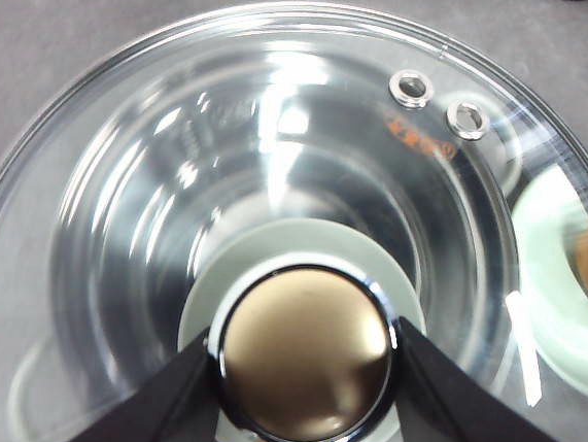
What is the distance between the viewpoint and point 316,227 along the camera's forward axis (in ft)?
0.432

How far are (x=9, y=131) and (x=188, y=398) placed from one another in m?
0.384

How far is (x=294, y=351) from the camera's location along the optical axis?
0.106 m

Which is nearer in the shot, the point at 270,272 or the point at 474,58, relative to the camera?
the point at 270,272

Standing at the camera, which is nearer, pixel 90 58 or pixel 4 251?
pixel 4 251

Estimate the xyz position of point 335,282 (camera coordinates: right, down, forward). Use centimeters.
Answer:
(1.0, 1.5, 10.9)

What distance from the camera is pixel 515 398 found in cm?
20.8

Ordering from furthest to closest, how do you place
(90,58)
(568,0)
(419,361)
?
1. (568,0)
2. (90,58)
3. (419,361)

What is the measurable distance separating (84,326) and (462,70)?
0.193 meters

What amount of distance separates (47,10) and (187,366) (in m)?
0.428

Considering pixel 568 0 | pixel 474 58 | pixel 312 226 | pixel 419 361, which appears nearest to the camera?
pixel 419 361

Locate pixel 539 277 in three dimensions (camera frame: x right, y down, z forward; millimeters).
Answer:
(208, 48, 391)

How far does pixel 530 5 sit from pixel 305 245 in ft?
1.506

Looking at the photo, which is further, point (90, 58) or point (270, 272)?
point (90, 58)

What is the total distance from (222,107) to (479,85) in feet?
0.347

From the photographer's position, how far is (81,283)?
0.214m

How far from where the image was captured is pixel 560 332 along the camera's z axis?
1.206ft

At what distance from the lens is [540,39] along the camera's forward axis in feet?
1.467

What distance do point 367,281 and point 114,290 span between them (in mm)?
170

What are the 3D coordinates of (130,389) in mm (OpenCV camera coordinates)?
(-74, 76, 216)

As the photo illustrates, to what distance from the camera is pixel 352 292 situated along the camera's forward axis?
109 millimetres

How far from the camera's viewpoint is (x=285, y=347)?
0.107 m

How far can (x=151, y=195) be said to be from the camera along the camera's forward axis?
0.781 ft
